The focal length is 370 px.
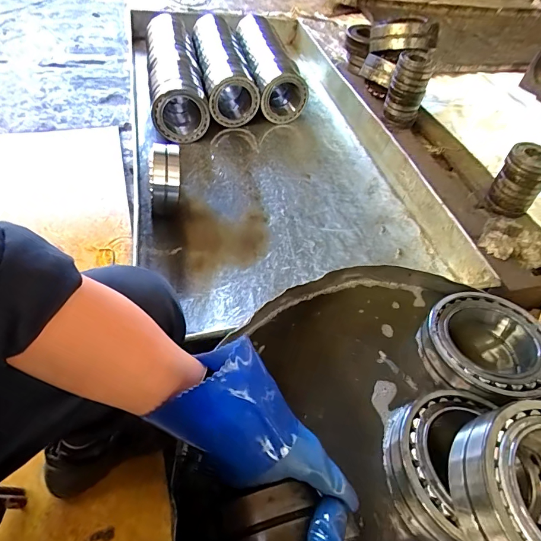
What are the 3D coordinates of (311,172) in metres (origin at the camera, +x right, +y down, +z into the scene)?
(0.116, -0.274, 1.049)

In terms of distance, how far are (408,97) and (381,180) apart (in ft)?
1.07

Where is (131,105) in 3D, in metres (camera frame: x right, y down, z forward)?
(-0.503, -0.597, 1.349)

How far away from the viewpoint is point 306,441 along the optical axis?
35.3 cm

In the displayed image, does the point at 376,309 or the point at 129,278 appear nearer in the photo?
the point at 129,278

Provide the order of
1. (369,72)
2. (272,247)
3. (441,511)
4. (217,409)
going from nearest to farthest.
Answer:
1. (217,409)
2. (441,511)
3. (272,247)
4. (369,72)

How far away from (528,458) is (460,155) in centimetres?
101.5

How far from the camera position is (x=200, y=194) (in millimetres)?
988

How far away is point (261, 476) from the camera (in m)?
0.33

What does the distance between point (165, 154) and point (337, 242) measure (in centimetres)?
45.0

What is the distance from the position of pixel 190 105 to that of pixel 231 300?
2.058 ft

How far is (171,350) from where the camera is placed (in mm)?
342

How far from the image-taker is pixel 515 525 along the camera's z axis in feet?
1.02

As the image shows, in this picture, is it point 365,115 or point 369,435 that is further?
point 365,115

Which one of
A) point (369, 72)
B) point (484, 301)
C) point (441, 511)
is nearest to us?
point (441, 511)

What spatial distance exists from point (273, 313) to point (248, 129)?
2.647 ft

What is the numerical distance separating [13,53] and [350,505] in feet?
6.33

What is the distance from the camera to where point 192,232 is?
901 millimetres

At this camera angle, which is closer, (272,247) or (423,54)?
(272,247)

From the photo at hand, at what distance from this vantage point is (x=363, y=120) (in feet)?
3.64

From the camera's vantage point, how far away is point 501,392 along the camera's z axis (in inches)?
17.56

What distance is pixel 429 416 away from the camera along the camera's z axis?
1.414 feet

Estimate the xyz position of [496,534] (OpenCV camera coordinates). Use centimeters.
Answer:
(21.2, 24.7, 35.0)
